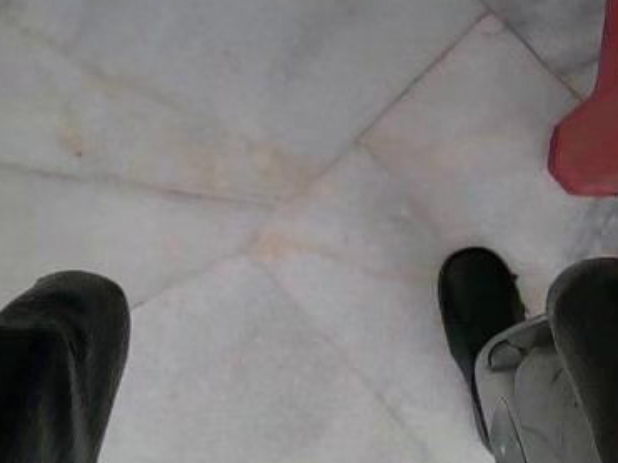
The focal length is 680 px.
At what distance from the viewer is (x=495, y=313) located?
0.584 metres

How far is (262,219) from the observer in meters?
0.657

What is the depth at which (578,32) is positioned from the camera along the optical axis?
2.027 feet

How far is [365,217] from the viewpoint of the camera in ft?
2.114

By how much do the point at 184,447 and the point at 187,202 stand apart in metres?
0.244

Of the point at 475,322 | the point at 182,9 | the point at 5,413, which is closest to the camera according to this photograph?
the point at 5,413

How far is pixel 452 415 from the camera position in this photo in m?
0.630

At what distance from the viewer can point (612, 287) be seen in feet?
0.296

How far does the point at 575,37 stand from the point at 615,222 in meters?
0.170

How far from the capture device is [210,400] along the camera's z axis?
2.173 feet

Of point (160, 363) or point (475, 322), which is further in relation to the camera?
point (160, 363)

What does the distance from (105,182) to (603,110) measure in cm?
45.8

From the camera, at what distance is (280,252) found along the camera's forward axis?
655 mm

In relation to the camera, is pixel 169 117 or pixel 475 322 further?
pixel 169 117

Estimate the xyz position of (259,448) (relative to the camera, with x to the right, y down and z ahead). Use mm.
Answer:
(-49, 213, 655)

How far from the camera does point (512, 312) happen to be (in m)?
0.589

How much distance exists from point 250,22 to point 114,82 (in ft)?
0.488

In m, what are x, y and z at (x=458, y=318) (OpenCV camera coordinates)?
(0.132, 0.078, 0.599)

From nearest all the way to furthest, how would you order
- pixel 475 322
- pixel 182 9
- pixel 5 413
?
pixel 5 413
pixel 475 322
pixel 182 9

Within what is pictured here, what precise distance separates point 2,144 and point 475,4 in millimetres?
487

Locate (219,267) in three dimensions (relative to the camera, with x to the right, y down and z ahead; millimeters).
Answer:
(-88, 36, 663)

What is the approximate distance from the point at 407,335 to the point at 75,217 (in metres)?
0.351
